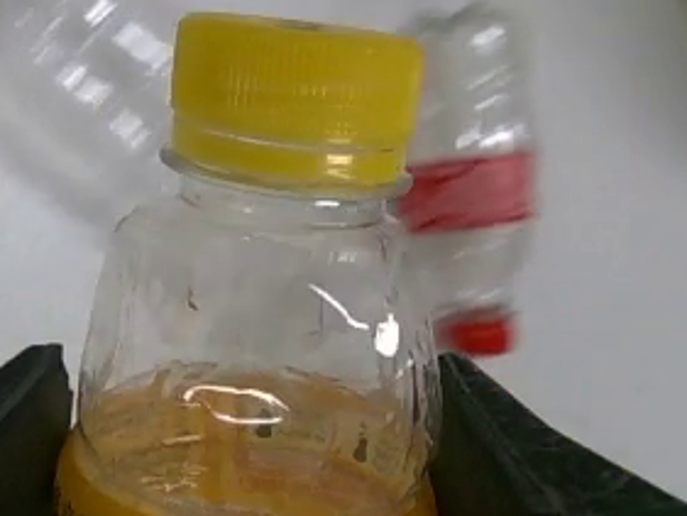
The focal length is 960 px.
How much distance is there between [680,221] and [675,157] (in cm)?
3.8

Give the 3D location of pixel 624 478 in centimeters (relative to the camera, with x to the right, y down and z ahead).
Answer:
(2.7, 2.1, 9.5)

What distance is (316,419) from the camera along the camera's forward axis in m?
0.112

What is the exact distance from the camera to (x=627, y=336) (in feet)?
1.766

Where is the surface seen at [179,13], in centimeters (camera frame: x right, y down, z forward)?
(-7.0, -10.3, 40.2)

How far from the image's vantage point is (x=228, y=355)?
0.368 feet

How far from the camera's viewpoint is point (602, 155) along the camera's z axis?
543 millimetres

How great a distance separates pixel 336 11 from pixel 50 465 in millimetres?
352

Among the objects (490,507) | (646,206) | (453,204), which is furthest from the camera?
(646,206)

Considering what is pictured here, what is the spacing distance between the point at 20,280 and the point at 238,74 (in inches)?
10.52

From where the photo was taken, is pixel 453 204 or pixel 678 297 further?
pixel 678 297

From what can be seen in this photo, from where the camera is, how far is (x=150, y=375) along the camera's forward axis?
11.4cm

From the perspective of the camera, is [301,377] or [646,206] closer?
[301,377]

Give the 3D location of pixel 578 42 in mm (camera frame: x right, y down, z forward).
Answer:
(130, -120, 541)

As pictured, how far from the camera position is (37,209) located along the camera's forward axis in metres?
0.358

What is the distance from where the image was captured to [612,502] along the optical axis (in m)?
0.087

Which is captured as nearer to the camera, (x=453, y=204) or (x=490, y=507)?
(x=490, y=507)

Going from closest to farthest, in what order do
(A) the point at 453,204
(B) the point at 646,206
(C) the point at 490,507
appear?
(C) the point at 490,507 < (A) the point at 453,204 < (B) the point at 646,206

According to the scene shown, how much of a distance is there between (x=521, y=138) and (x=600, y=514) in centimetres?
36.6

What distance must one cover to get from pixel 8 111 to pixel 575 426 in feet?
1.063

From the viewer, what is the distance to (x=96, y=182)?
0.372 meters

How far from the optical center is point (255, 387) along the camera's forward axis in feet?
0.365
